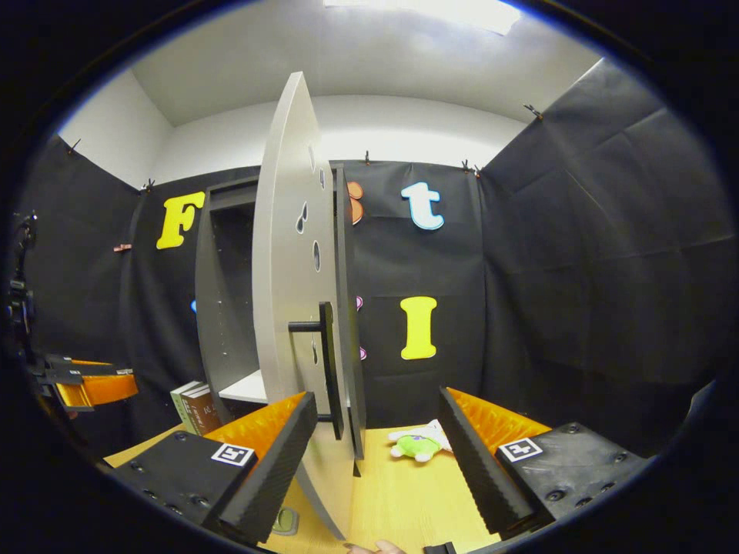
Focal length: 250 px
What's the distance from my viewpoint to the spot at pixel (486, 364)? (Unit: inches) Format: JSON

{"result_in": 37.9}

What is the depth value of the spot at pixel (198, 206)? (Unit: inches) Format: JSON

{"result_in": 33.3}

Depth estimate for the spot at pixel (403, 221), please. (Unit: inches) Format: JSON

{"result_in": 40.2}

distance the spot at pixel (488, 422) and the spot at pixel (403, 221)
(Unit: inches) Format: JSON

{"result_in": 39.3}

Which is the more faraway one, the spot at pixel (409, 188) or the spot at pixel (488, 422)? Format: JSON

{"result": "spot at pixel (409, 188)"}

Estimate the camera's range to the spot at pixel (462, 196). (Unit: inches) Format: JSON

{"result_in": 42.5}

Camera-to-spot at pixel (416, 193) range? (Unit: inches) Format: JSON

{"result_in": 41.6}

